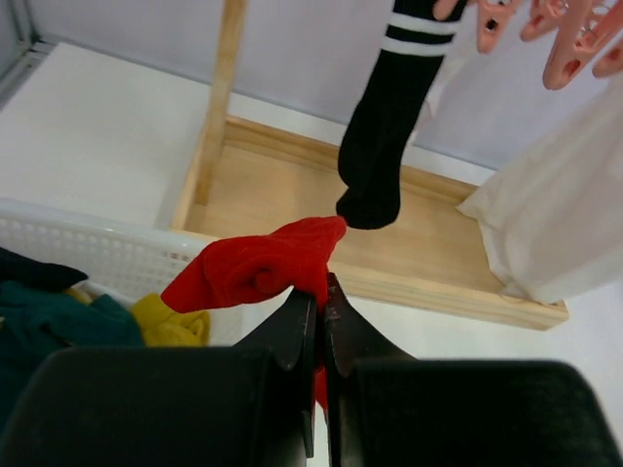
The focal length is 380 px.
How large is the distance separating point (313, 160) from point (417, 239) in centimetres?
20.9

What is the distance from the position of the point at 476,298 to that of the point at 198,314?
0.36m

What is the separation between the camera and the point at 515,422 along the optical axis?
3.0 cm

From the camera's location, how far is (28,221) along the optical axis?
32.8cm

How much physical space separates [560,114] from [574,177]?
0.31m

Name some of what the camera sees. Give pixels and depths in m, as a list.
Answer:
- white cloth bag [555, 224]: 0.523 m
- basket [98, 247]: 0.351 m
- plain red sock [258, 268]: 0.127 m

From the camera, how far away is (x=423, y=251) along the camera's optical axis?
23.59 inches

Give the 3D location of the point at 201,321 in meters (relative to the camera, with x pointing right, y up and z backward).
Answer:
(-0.114, -0.087, -0.379)

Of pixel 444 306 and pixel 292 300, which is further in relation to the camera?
pixel 444 306

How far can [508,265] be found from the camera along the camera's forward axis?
1.965 feet

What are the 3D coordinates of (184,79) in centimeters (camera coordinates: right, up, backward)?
(-23.0, 27.0, -65.8)

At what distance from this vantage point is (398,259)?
57.2 cm

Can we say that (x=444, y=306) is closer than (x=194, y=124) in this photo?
Yes

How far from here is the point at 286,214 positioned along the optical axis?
0.55 metres

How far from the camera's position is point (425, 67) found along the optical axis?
31.6 centimetres

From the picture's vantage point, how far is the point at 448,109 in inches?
28.78

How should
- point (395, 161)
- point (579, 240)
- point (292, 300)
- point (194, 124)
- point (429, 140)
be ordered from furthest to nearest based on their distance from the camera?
point (429, 140), point (194, 124), point (579, 240), point (395, 161), point (292, 300)

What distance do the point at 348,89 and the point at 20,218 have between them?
54.9cm
